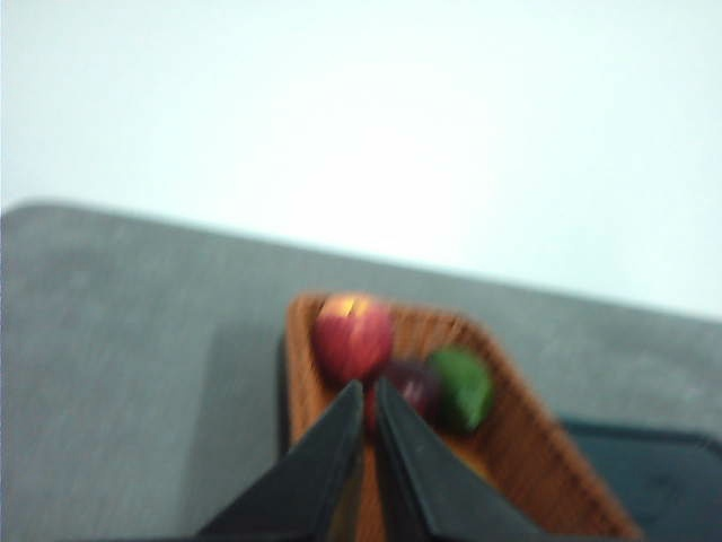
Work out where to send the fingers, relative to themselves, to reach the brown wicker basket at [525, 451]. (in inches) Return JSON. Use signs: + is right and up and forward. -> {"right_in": 4.5, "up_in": -7.3, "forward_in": 8.0}
